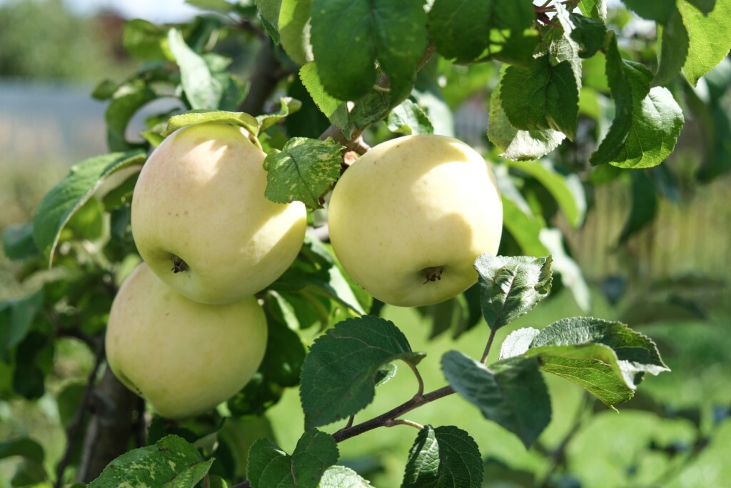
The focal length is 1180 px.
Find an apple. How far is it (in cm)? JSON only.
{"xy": [212, 216], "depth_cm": 52.3}
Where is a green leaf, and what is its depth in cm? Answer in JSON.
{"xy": [611, 337], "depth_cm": 47.5}
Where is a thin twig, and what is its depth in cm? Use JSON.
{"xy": [392, 414], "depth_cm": 49.9}
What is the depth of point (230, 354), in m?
0.593
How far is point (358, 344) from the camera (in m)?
0.493
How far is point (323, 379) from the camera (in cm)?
48.0
